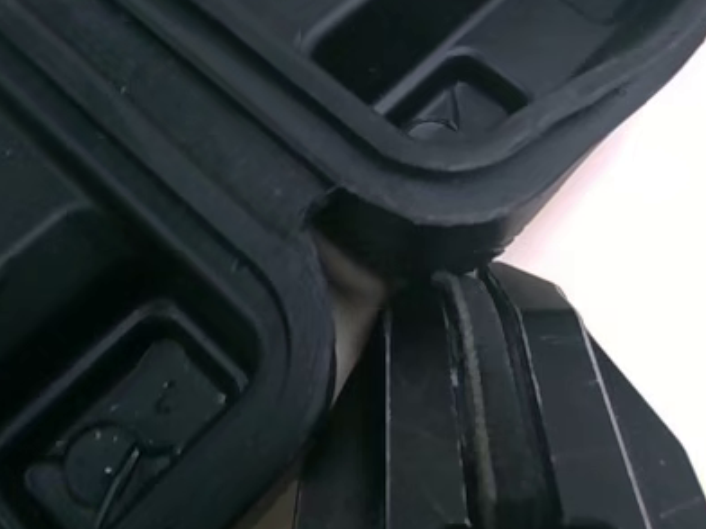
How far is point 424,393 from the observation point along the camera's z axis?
6.5 cm

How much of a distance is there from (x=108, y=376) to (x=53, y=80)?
3.5 cm

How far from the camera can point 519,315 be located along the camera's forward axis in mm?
74

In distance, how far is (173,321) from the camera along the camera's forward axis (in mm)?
84

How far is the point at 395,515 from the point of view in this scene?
5.5 cm

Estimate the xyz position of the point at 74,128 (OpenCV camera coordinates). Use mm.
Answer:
(-30, -15, 78)

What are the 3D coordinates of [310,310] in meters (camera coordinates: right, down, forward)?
(-0.004, 0.004, 0.068)

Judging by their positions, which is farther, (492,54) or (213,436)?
(492,54)

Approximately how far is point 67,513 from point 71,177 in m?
0.037

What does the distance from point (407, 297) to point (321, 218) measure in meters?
0.013

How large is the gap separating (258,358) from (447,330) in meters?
0.019

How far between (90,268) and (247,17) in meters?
0.033

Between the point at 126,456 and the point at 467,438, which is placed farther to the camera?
the point at 126,456

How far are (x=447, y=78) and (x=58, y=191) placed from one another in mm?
51

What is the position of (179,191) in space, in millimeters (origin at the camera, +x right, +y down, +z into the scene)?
(-18, -7, 74)

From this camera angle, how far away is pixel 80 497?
3.23 inches

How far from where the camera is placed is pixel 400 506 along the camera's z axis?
0.056m

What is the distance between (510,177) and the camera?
7.1 cm

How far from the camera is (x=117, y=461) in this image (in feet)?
0.271

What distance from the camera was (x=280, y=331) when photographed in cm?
6.8

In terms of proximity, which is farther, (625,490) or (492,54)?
(492,54)
